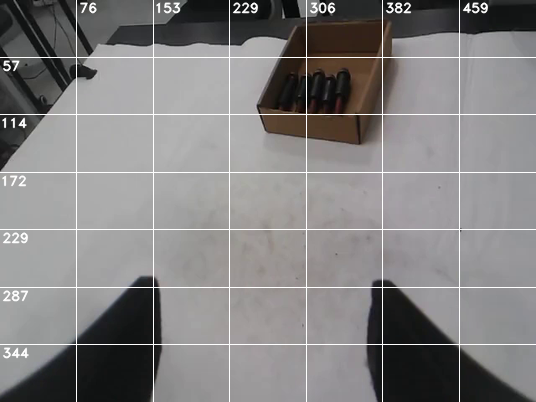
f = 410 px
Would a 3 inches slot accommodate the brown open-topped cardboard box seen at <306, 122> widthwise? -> No.
